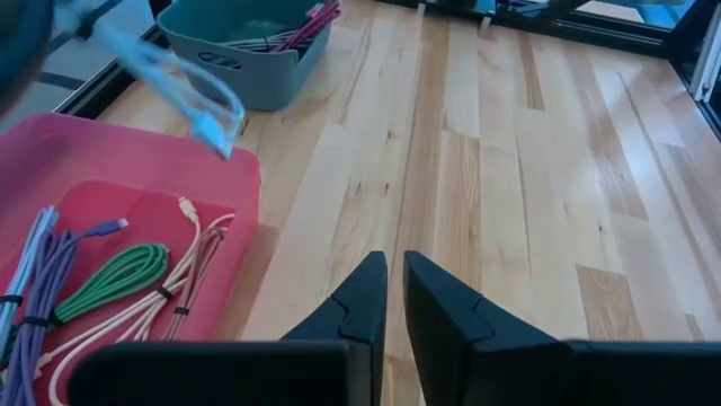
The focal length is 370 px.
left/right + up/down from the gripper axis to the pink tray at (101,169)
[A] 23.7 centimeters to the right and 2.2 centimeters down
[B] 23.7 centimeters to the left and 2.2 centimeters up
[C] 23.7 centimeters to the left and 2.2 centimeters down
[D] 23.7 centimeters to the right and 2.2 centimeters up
C
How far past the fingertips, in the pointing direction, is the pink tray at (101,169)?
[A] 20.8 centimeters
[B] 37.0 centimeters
A
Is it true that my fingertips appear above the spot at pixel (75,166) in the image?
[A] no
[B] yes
A
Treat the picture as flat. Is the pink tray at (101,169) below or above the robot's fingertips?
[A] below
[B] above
B
